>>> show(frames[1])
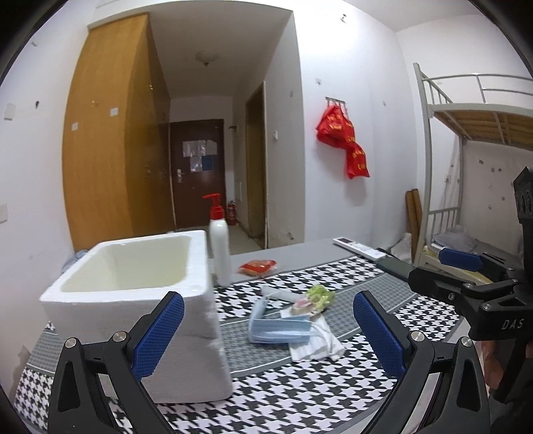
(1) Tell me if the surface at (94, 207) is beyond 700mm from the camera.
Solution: Yes
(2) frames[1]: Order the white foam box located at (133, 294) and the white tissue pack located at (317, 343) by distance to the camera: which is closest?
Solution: The white foam box
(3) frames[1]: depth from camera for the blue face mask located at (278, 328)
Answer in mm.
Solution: 268mm
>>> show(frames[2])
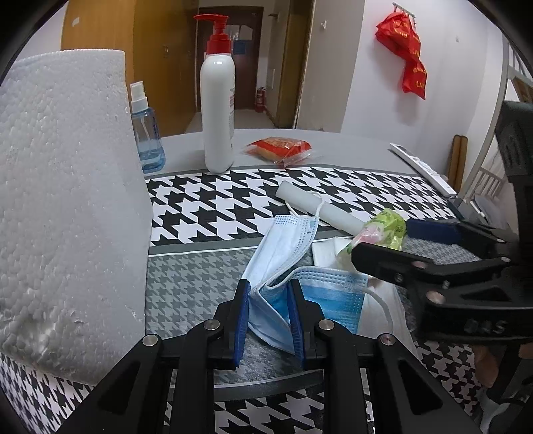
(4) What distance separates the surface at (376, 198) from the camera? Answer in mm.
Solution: 243mm
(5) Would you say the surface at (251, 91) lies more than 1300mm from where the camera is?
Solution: Yes
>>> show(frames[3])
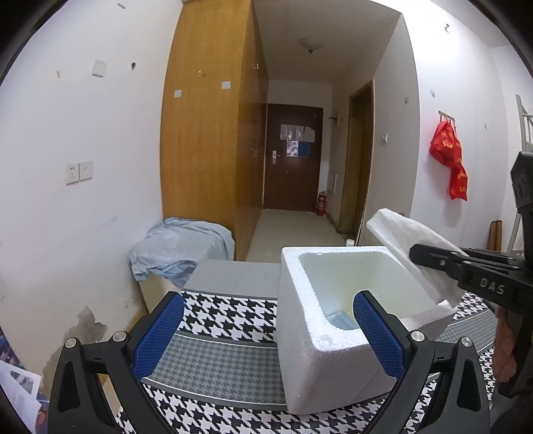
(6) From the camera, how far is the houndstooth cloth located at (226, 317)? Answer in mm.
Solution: 362mm
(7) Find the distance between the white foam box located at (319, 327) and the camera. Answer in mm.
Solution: 146mm
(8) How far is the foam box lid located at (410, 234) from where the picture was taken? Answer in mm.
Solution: 167mm
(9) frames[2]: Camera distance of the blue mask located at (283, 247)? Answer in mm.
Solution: 156mm
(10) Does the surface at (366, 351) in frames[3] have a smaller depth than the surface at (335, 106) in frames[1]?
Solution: Yes
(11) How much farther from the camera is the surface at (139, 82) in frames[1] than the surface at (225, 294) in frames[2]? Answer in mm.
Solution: 951mm
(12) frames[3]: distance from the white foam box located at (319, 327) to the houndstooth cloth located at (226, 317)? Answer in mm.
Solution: 262mm
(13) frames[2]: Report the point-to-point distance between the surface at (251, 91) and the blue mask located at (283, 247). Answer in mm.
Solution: 3760mm
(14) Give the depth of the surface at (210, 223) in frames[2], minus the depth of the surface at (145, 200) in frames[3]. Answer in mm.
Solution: -1004mm
